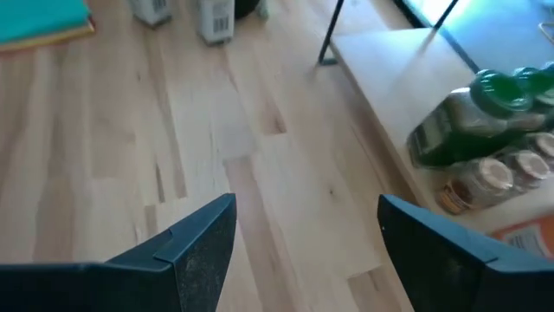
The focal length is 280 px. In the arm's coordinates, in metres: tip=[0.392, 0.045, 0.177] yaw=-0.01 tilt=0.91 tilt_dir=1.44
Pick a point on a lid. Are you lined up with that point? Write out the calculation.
Lid: at (499, 96)
Where the gripper would land if lowered vertically: (261, 276)
Error right in the image ≈ 0.177 m
Error up in the image ≈ 0.122 m
Image right, in the arm's axes = (cos(yaw), sin(yaw)) = (cos(-0.01), sin(-0.01)) = (1.000, -0.010)
Image up, in the arm's axes = (-sin(yaw), cos(yaw)) = (0.010, 1.000)
Move = error right * image right + error up * image up = 0.177 * (1.000, -0.010) + 0.122 * (0.010, 1.000) = (0.178, 0.120) m
Target = tip + move = (0.392, 0.045) + (0.178, 0.120) = (0.570, 0.165) m
Length of the move = sqrt(0.178^2 + 0.120^2) = 0.215 m
Lined up (within 0.02 m)? 0.215 >= 0.02, so no
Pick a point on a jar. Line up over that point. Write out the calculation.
Jar: at (478, 186)
Where the gripper would land if lowered vertically: (261, 276)
Error right in the image ≈ 0.180 m
Error up in the image ≈ 0.065 m
Image right, in the arm's axes = (cos(yaw), sin(yaw)) = (cos(-0.01), sin(-0.01)) = (1.000, -0.010)
Image up, in the arm's axes = (-sin(yaw), cos(yaw)) = (0.010, 1.000)
Move = error right * image right + error up * image up = 0.180 * (1.000, -0.010) + 0.065 * (0.010, 1.000) = (0.181, 0.063) m
Target = tip + move = (0.392, 0.045) + (0.181, 0.063) = (0.573, 0.108) m
Length of the move = sqrt(0.181^2 + 0.063^2) = 0.192 m
Already lined up (within 0.02 m)? 0.192 >= 0.02, so no
